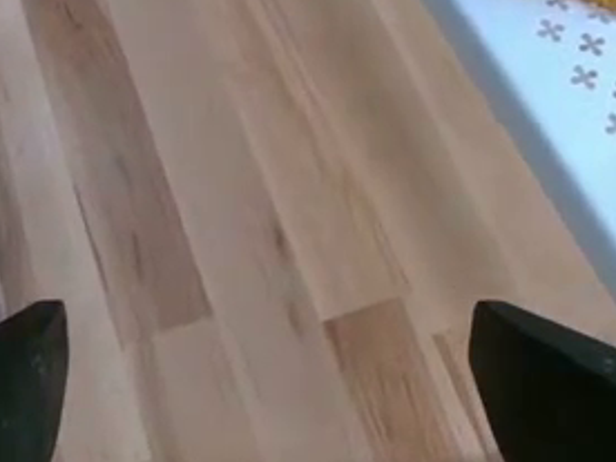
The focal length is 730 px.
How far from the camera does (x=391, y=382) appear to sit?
322 millimetres

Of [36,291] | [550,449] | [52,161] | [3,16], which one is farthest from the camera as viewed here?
[3,16]

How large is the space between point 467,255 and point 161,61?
0.592 ft

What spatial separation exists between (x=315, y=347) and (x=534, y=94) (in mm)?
164

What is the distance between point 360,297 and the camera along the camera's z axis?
1.096 feet

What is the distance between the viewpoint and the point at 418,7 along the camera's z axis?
0.395 meters

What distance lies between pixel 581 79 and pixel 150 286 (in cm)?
20.2

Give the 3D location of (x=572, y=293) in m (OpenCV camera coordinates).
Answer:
(0.118, 0.028, 0.345)

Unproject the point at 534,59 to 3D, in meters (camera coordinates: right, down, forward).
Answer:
(0.060, -0.046, 0.200)

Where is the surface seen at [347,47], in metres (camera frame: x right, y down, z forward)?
(0.019, -0.096, 0.381)

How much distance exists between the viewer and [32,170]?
0.339 m

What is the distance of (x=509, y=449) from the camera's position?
0.101m

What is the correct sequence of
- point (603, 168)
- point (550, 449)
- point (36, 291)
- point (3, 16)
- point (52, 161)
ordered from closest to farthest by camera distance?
point (550, 449)
point (603, 168)
point (36, 291)
point (52, 161)
point (3, 16)

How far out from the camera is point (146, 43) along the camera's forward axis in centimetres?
37.1

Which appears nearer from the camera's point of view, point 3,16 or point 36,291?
point 36,291

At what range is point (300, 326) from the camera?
0.326 m

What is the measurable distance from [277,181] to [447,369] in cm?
11.5

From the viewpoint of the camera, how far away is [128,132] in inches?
13.85

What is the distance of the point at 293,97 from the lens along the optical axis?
1.207 feet

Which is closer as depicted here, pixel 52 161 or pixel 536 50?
pixel 536 50

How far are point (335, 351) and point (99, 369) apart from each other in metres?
0.104

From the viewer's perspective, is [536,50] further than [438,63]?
No

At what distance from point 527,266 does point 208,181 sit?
0.153 m
